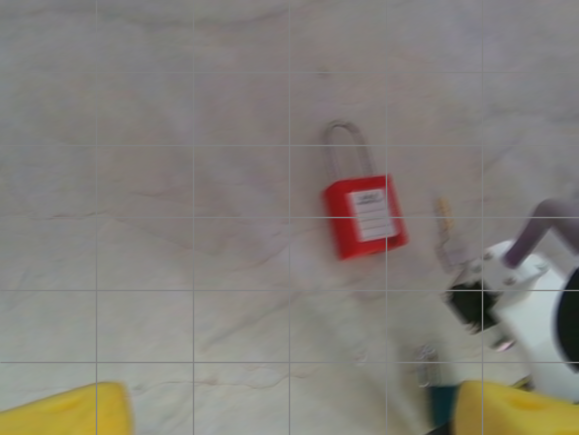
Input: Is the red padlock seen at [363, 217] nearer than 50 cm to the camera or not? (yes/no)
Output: Yes.
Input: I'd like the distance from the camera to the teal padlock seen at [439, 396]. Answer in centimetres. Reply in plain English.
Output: The distance between the lens and the teal padlock seen at [439, 396] is 27.3 cm.
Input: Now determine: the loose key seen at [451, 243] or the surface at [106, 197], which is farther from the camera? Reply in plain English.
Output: Comparing the surface at [106, 197] and the loose key seen at [451, 243], the more distant object is the loose key seen at [451, 243].
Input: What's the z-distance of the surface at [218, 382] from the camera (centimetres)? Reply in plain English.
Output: From the lens, the surface at [218, 382] is about 23.6 cm away.
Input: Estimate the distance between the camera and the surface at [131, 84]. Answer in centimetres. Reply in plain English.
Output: Looking through the camera, the surface at [131, 84] is about 26.1 cm away.
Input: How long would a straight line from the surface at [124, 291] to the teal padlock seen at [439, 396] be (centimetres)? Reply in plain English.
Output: Taking depth into account, the surface at [124, 291] and the teal padlock seen at [439, 396] are 19.1 cm apart.
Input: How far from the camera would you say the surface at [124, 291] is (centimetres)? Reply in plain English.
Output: In camera coordinates, the surface at [124, 291] has a depth of 23.0 cm.
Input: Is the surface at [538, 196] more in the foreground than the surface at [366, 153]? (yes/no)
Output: No.
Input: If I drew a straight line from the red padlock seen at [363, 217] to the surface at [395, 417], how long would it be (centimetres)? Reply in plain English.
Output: The distance of the red padlock seen at [363, 217] from the surface at [395, 417] is about 12.0 cm.
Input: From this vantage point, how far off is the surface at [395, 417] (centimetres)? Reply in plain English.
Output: Measured from the camera, the surface at [395, 417] is 26.8 cm away.
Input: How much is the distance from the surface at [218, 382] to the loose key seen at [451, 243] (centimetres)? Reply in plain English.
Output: The distance separating the surface at [218, 382] and the loose key seen at [451, 243] is roughly 18.3 cm.
